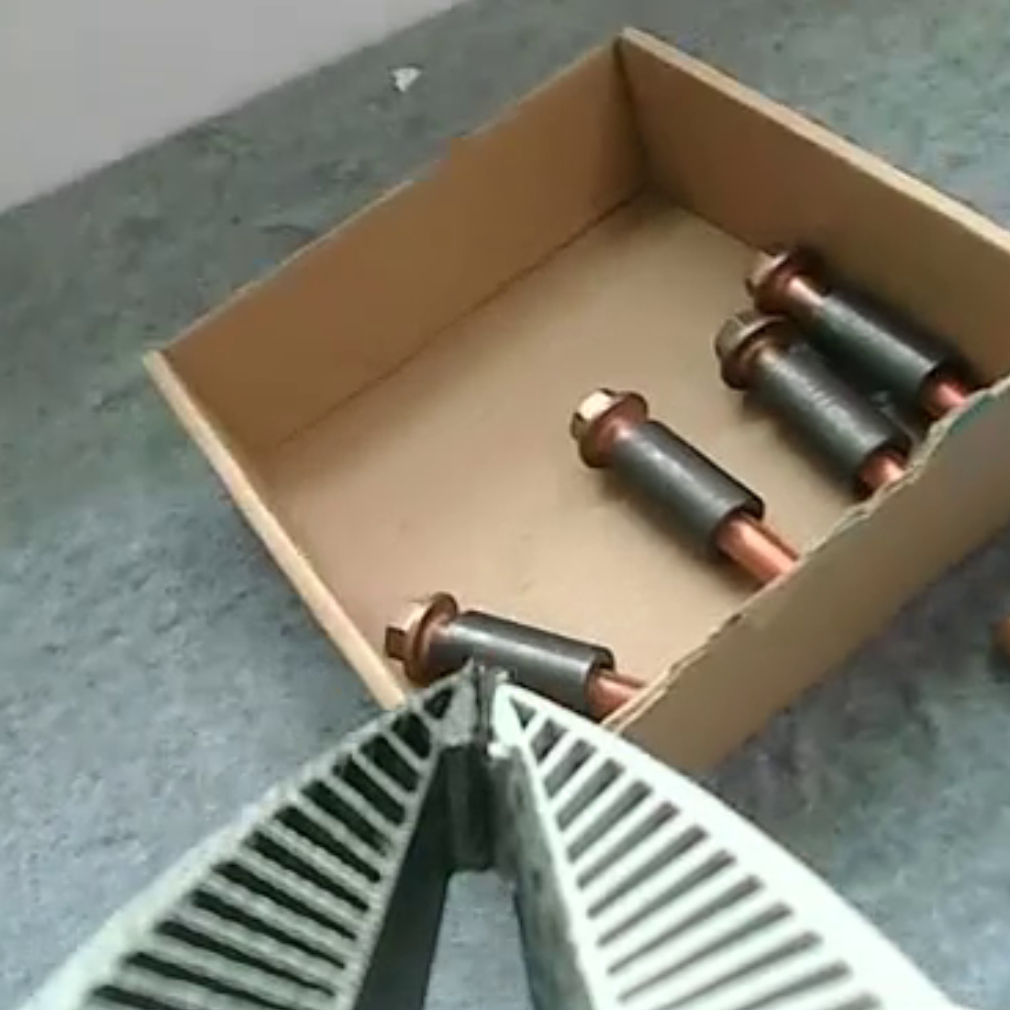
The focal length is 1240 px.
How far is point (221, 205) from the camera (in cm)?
41.4
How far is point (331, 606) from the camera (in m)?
0.238
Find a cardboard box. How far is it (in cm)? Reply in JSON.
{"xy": [381, 394], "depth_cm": 33.8}
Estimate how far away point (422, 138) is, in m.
0.404
